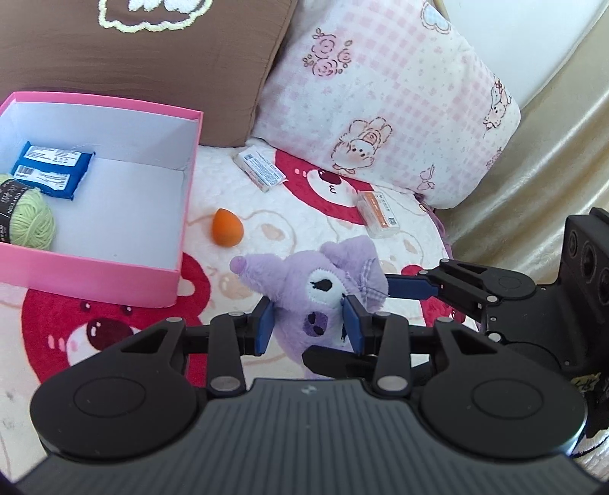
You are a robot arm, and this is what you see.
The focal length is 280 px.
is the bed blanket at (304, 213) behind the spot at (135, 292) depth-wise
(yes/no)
yes

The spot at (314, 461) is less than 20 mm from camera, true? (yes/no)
no

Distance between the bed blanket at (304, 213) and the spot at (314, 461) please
415 mm

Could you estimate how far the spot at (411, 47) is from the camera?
368 mm

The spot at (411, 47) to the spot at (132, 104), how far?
420 mm

